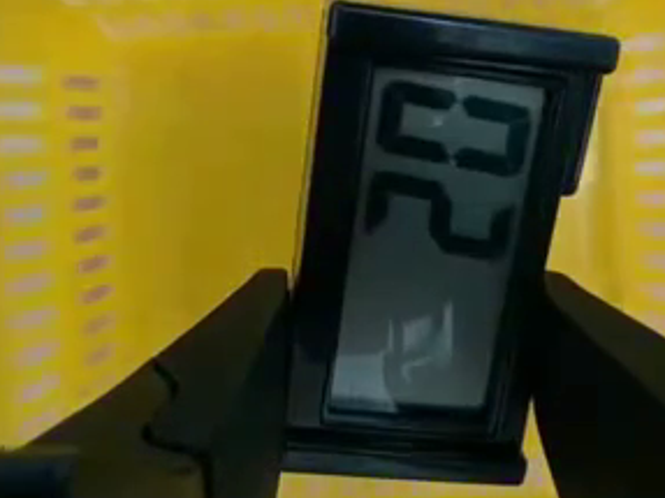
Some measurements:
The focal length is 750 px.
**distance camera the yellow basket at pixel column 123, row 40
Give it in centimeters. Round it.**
17 cm

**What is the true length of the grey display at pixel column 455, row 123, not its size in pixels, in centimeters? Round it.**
4 cm

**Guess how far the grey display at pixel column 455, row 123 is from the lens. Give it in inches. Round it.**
4 in

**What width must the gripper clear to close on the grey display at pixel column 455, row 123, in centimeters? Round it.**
2 cm

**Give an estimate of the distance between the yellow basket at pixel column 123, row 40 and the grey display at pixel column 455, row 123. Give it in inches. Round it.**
4 in

